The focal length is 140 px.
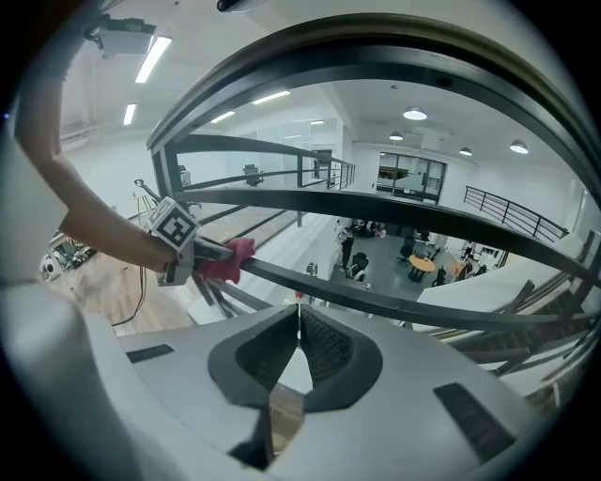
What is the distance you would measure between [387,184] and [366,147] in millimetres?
2131

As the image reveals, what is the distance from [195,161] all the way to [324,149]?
6123mm

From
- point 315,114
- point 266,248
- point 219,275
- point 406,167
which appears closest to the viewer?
point 219,275

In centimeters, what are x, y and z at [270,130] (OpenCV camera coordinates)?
(-107.9, -391.8, 437.2)

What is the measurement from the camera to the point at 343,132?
3.681 meters

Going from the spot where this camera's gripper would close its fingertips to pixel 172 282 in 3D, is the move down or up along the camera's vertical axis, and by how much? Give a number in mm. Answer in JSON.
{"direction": "down", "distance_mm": 36}

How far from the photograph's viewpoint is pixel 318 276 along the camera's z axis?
3.552 m

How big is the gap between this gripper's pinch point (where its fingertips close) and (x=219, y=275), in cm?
29.0

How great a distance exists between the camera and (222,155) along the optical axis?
569.3cm

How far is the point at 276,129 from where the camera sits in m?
4.291

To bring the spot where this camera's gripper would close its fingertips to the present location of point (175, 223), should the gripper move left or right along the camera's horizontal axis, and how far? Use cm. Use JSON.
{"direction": "left", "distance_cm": 21.3}

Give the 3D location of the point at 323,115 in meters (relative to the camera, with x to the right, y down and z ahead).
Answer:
(0.720, -3.899, 3.643)

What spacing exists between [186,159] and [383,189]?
923.6cm

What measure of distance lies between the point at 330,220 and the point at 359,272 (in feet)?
8.291

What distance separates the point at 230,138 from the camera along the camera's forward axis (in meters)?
0.618

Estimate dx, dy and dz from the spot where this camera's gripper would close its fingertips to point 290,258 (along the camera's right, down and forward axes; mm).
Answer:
(-79, 122, 1088)

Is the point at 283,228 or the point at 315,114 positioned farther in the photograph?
the point at 315,114

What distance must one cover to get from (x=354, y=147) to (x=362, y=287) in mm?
6370

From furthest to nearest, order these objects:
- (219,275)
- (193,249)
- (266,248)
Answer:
(266,248) > (219,275) > (193,249)

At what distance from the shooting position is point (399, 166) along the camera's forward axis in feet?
19.120

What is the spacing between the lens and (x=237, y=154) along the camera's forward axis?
549.1 centimetres

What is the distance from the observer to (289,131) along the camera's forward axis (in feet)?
13.722

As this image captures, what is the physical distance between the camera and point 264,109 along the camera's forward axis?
405.4 centimetres

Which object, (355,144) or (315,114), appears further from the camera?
(355,144)

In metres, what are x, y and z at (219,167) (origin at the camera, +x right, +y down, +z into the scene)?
(-3.832, -3.323, 5.764)

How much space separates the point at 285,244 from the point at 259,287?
0.570 meters
